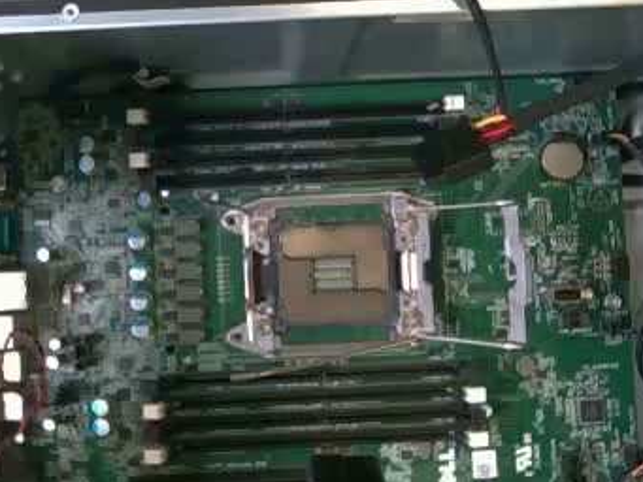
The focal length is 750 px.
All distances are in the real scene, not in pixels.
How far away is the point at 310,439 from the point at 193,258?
104 millimetres

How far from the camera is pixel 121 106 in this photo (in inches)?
14.11

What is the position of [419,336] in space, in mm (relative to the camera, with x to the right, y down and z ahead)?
(47, 45, 361)

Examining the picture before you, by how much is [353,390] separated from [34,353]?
6.13 inches

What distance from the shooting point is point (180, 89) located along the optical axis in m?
0.357

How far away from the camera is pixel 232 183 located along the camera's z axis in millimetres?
361

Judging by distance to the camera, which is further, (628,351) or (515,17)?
(628,351)

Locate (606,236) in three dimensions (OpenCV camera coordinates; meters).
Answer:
(0.140, -0.003, 0.371)

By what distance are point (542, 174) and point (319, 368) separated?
145 mm

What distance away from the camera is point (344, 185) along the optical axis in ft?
1.195

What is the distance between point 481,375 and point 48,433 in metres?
0.211

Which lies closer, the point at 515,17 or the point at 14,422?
the point at 515,17

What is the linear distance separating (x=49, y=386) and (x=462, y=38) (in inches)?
9.86

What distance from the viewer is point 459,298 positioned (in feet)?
1.210

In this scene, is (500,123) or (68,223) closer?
(500,123)

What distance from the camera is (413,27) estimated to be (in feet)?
0.879

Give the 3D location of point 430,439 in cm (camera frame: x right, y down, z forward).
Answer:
(5.2, 9.6, 36.6)

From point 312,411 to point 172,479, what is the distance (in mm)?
74

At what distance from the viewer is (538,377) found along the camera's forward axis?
0.371 metres

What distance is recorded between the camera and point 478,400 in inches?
13.82

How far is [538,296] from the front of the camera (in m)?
0.370
